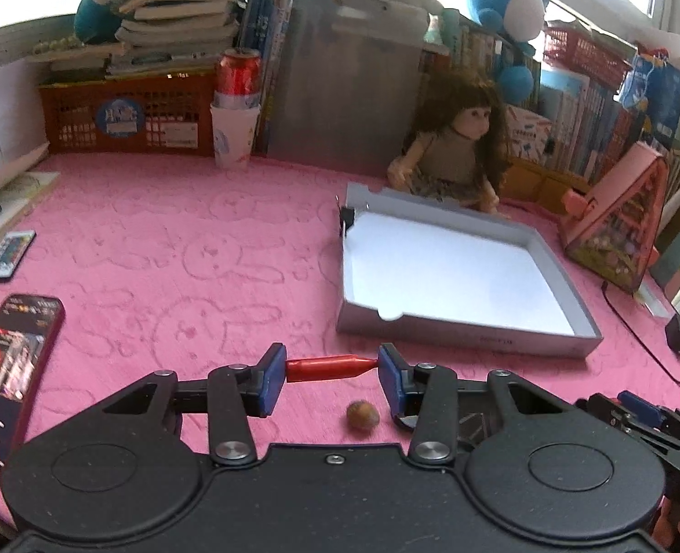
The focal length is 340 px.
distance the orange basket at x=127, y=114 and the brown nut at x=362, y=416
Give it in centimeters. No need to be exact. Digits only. 59
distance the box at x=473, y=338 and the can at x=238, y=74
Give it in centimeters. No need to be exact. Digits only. 43
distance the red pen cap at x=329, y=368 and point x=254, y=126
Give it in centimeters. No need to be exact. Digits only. 45
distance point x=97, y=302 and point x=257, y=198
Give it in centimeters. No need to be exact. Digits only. 25
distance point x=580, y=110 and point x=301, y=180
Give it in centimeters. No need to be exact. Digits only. 60
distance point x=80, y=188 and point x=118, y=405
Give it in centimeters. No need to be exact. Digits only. 47
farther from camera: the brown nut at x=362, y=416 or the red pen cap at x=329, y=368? brown nut
